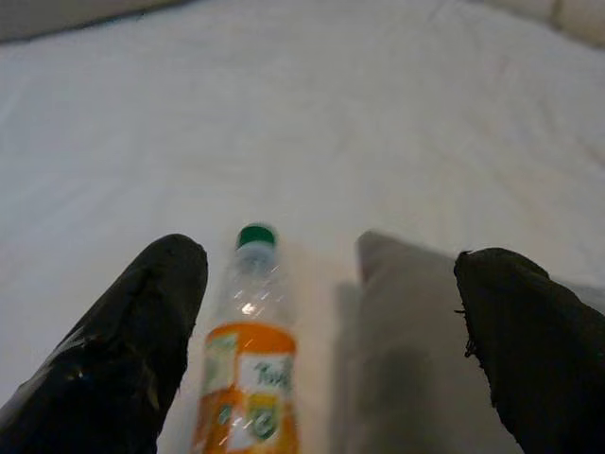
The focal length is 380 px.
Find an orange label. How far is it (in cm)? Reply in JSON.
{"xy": [247, 406], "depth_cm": 17.7}
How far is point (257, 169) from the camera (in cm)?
33.9
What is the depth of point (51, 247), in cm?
25.2
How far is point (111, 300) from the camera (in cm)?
6.8
